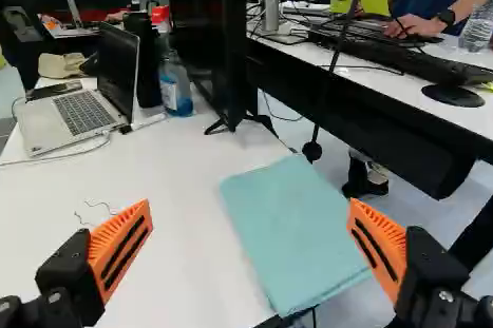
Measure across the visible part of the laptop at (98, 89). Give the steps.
Physical size ≈ 32.5 cm
Edge pixels: (34, 155), (138, 50)
Apparent size = √((138 − 34)² + (155 − 50)²) = 148 px
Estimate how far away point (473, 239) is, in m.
0.510
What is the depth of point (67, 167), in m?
0.513
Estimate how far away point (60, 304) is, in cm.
9.9
